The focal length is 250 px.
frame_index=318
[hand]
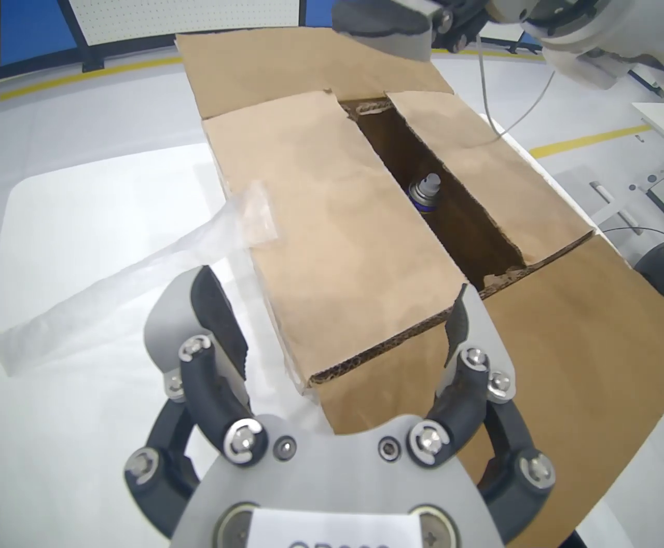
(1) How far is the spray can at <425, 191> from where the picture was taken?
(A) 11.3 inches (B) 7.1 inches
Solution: (A)
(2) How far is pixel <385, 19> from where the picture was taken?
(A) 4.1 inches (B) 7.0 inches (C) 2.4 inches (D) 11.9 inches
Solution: (A)
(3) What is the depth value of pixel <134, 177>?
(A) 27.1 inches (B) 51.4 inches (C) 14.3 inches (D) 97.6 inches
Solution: (C)
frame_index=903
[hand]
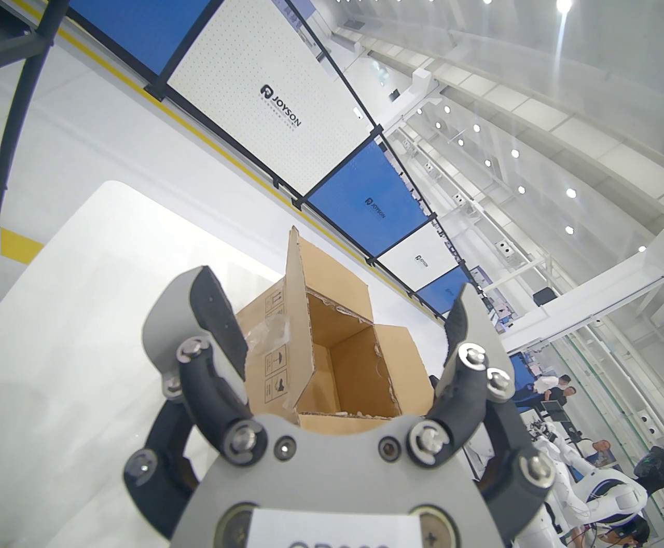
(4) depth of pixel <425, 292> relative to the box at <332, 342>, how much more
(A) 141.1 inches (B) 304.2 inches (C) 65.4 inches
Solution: (A)
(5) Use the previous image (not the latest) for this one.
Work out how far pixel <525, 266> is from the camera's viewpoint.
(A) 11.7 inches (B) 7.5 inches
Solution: (B)
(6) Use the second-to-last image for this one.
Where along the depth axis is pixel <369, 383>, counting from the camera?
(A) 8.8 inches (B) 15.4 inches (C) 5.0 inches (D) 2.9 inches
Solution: (C)
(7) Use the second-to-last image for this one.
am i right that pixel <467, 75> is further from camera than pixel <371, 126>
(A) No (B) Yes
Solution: (B)
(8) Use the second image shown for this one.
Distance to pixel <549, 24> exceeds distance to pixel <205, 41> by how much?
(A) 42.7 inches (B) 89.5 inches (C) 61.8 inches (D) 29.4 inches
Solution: (C)
